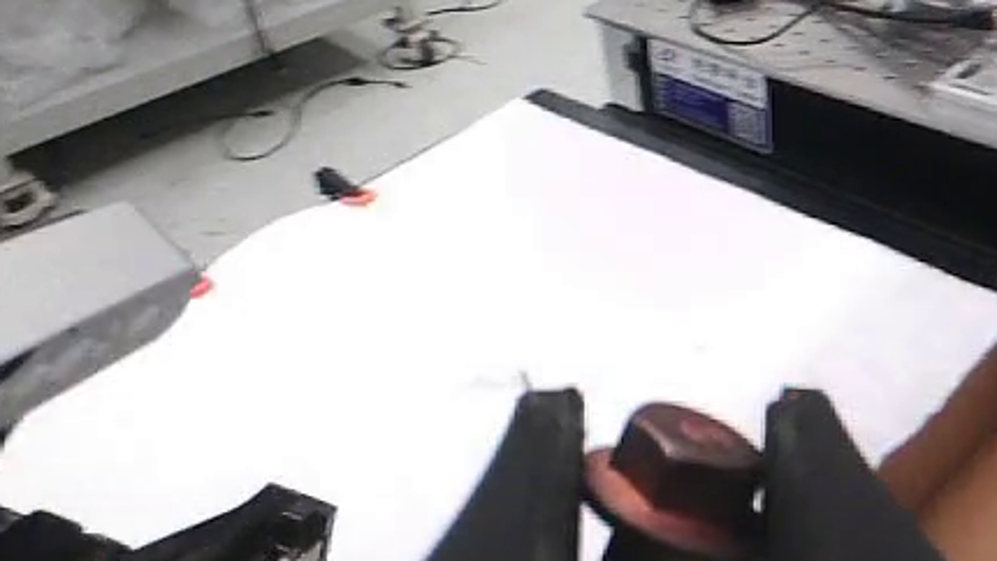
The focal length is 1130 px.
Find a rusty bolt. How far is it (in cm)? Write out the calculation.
Position in the image: (682, 478)
Edge pixels: (657, 542), (709, 417)
Size in pixels = √((709 − 657)² + (542 − 417)²) = 135 px
True size ≈ 1.2 cm
Distance = focal length × true size / size in pixels = 1130 × 1.2 / 135 = 10.0 cm
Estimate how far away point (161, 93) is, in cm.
249.3
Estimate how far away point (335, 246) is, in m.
0.79
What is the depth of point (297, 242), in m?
0.80
